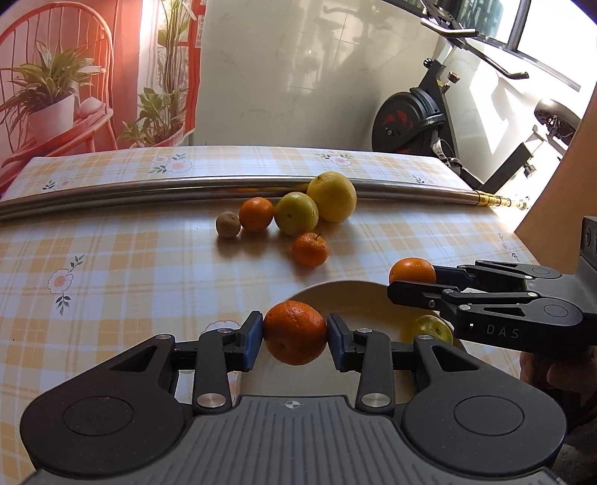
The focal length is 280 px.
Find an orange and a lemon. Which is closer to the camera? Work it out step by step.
Orange: at (295, 332), depth ≈ 12.8 cm
Lemon: at (332, 191), depth ≈ 29.2 cm
Depths: 12.8 < 29.2
Closer to the camera: orange
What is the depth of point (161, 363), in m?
0.072
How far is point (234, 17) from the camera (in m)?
0.869
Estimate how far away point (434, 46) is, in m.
1.124
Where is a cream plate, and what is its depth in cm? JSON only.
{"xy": [361, 303], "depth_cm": 23.7}
